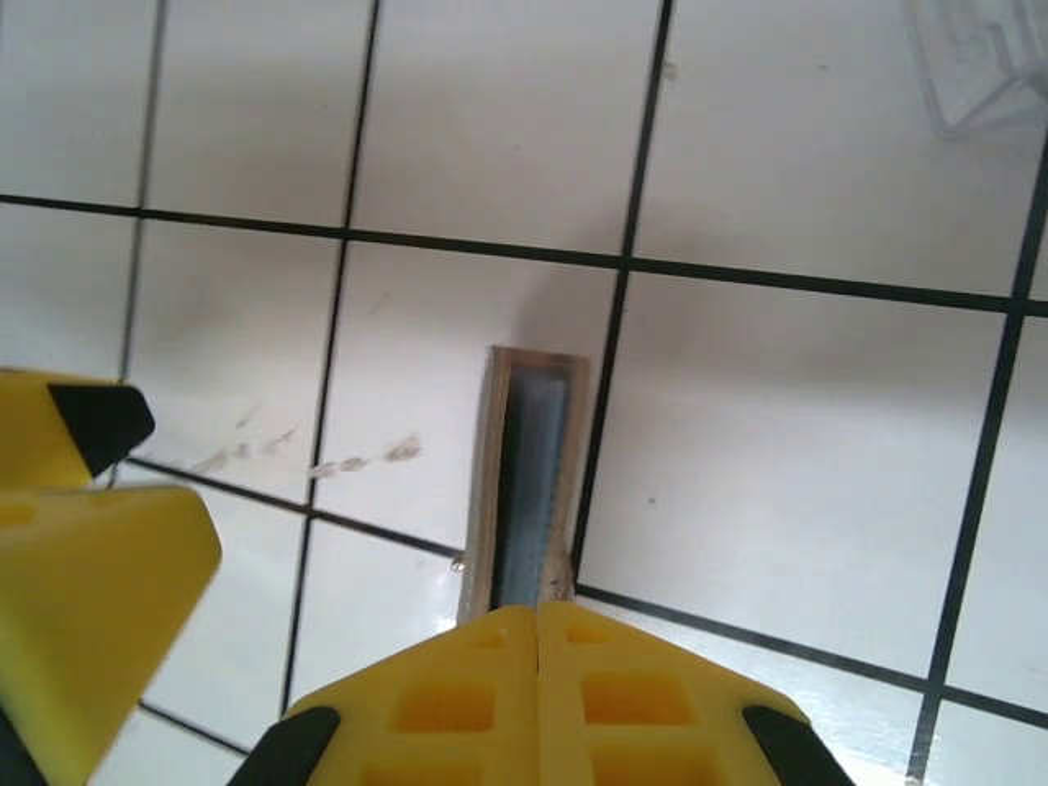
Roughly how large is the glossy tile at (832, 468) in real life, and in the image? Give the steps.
Physical span: about 9.4 cm
Edges: (608, 421), (965, 496)
Apparent span = sqrt((965 - 608)^2 + (496 - 421)^2) = 365 px
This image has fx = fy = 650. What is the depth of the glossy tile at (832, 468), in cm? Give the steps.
Depth = focal length * physical span / apparent span = 650 * 9.4 / 365 = 16.7 cm
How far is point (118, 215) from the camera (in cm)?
26.3
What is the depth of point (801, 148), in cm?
17.4
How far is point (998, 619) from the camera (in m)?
0.161
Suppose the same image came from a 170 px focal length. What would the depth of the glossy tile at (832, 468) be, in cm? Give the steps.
Depth = focal length * physical span / apparent span = 170 * 9.4 / 365 = 4.4 cm
